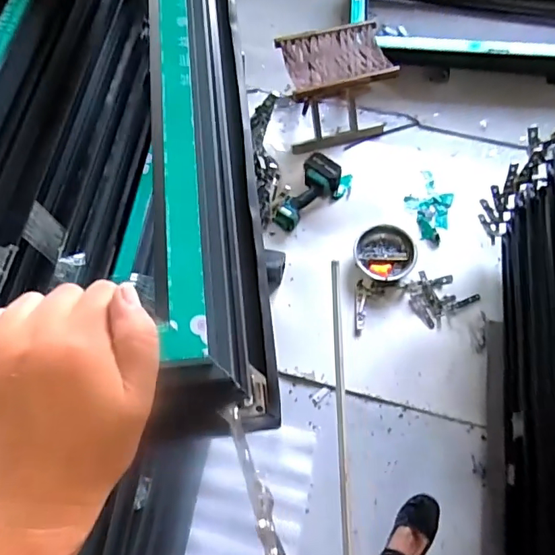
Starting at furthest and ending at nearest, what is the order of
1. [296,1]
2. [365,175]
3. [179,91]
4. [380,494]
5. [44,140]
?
[296,1] > [365,175] > [380,494] > [44,140] > [179,91]

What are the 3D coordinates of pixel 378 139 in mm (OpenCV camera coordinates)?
(347, -477, 1684)

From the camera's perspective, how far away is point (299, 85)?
1454 millimetres

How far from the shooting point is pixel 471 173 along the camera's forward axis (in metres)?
1.645

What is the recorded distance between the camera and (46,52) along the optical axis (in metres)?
0.481

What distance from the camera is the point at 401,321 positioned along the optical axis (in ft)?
4.725

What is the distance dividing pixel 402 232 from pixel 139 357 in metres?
1.357

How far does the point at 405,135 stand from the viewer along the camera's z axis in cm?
169.2

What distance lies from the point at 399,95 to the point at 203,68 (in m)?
1.548

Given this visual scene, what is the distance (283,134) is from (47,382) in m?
1.542

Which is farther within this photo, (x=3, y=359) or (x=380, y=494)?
(x=380, y=494)

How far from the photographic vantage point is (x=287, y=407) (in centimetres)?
134.4

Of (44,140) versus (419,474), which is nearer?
(44,140)

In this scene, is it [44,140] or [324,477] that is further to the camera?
[324,477]

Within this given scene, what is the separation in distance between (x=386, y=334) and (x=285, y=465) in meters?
0.468

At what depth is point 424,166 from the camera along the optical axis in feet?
5.437

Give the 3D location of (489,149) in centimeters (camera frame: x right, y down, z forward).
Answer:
(72.7, -44.0, 167.7)

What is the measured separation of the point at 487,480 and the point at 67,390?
1.306m

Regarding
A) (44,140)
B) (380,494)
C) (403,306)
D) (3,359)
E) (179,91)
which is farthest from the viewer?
(403,306)

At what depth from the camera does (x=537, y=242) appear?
114.4 cm

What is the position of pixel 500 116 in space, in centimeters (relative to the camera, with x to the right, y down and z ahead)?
(77.8, -56.1, 170.8)

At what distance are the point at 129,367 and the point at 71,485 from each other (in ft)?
0.199

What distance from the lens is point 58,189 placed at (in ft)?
1.702
